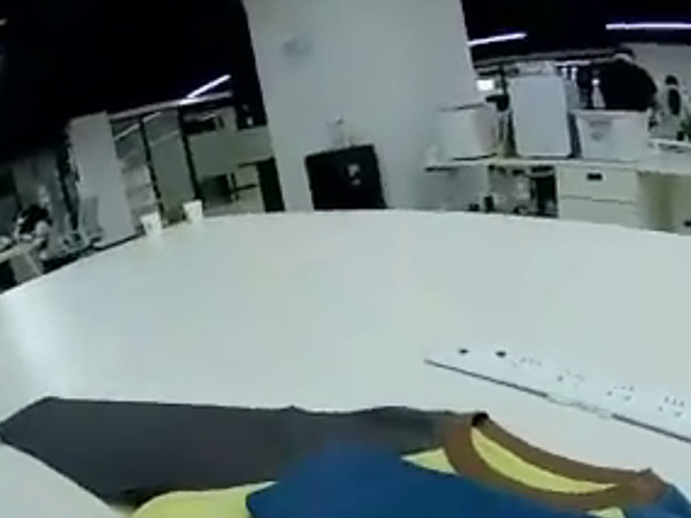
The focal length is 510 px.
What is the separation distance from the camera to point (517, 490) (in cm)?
24.3

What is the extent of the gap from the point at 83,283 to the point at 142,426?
2.902 feet

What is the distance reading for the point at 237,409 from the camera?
0.395 meters

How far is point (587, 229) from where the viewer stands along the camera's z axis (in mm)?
831

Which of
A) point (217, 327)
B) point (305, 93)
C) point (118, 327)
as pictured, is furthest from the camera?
point (305, 93)

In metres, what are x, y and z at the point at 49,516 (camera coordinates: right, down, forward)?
(-0.211, 0.171, 0.283)

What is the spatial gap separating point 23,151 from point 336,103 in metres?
4.143

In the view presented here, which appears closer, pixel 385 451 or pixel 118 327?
pixel 385 451

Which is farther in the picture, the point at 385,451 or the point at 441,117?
the point at 441,117

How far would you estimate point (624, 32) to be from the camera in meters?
4.982

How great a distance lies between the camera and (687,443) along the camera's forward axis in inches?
10.24

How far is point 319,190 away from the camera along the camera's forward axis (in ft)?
9.287

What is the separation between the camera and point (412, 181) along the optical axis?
9.398 ft

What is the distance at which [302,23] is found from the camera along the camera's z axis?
9.655ft

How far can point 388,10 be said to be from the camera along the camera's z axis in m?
2.787

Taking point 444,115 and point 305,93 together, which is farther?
point 305,93

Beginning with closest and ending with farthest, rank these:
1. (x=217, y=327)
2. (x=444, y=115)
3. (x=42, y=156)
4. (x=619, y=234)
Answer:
(x=217, y=327) → (x=619, y=234) → (x=444, y=115) → (x=42, y=156)

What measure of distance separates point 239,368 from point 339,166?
91.27 inches

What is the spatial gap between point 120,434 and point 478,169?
2685 mm

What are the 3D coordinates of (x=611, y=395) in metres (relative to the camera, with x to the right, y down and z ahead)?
(0.196, 0.089, 0.329)

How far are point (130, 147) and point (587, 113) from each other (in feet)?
16.177

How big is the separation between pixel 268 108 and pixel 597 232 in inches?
110.97

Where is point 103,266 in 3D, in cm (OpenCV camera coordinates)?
(-66.4, -0.5, 131.2)
